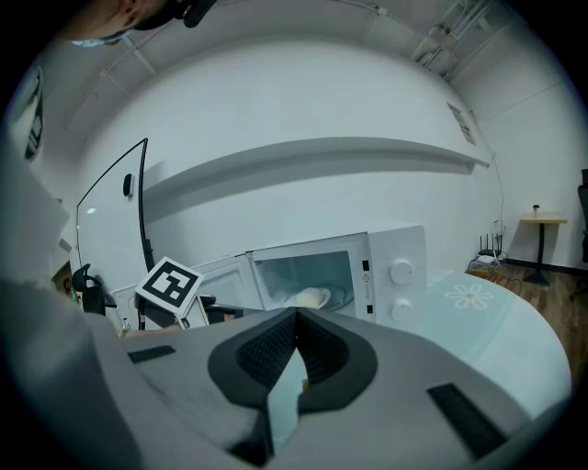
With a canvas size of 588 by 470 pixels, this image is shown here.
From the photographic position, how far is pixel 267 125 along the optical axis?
23.92 inches

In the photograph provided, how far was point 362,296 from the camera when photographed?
271 millimetres

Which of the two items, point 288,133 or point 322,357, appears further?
point 288,133

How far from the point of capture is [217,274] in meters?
0.323

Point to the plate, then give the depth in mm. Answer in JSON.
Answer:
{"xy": [326, 298], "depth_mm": 382}

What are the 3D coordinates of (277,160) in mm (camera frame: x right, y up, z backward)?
(-109, 455, -770)

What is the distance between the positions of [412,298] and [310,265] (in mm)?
441

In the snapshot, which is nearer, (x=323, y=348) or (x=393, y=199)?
(x=323, y=348)

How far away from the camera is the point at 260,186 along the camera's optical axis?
76.5 cm

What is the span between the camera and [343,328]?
6.9 centimetres

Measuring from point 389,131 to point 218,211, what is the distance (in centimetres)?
117.2

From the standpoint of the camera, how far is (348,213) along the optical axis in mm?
809

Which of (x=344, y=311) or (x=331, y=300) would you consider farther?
(x=331, y=300)

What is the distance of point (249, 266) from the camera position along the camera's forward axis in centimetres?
40.4

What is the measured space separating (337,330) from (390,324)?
251 mm

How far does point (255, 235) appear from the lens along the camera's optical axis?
30.23 inches

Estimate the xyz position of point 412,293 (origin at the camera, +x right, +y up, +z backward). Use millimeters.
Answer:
(203, -100, -191)

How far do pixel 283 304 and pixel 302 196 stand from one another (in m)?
0.579
